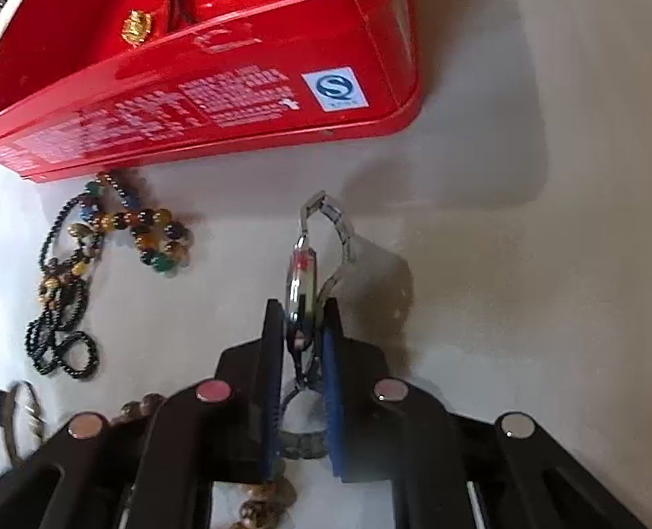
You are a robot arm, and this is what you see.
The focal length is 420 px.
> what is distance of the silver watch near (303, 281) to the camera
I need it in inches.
4.3in
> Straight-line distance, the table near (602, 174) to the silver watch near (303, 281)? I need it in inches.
4.0in
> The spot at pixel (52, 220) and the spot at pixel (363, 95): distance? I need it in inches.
7.5in
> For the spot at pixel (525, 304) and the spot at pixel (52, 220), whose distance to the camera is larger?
the spot at pixel (52, 220)
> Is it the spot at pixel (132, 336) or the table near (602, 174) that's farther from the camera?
the spot at pixel (132, 336)
